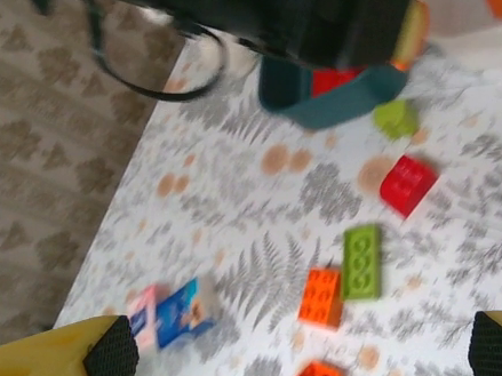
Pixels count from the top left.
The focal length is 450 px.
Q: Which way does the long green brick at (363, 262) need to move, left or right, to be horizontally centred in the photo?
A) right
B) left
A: B
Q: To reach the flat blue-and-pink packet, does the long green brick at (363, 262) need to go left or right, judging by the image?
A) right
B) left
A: B
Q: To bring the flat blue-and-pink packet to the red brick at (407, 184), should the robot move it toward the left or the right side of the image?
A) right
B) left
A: A
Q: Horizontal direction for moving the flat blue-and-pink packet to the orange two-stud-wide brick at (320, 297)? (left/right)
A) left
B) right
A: B
